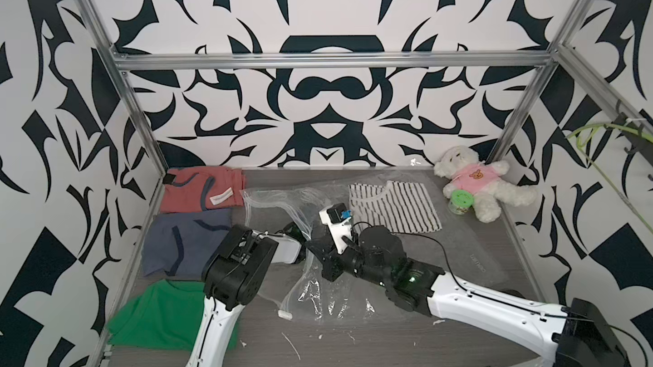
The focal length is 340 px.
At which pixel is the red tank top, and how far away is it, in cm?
(207, 188), 111.7 cm
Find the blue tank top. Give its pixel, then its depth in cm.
(176, 245), 99.8 cm
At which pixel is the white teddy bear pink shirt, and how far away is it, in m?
(487, 185), 1.077 m
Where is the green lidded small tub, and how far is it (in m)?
(460, 203), 1.076 m
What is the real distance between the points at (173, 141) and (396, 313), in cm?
90.0
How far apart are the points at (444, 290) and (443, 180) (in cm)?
71.0
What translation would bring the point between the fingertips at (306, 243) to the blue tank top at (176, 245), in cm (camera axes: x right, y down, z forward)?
-38.1, 3.3, 24.9
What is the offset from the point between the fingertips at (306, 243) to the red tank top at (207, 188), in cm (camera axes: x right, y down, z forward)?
-33.0, -13.7, 36.8
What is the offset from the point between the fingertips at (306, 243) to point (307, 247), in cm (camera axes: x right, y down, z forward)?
0.2, 0.6, -0.5
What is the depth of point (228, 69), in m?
0.976
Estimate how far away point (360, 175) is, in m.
1.204
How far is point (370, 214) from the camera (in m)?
1.083
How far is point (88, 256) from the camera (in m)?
0.866
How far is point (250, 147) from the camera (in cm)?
119.3
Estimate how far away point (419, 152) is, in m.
1.216
